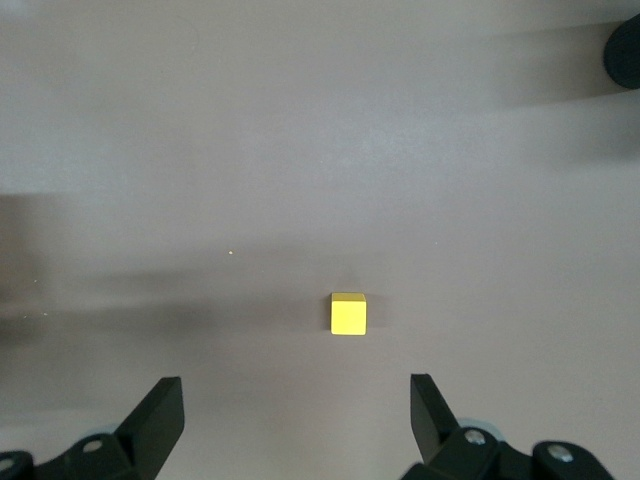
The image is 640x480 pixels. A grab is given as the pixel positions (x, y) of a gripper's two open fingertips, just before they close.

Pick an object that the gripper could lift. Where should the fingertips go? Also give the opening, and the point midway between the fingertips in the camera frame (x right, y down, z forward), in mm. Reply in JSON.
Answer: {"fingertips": [[324, 310], [370, 312]], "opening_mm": 69, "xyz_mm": [37, 105, 583]}

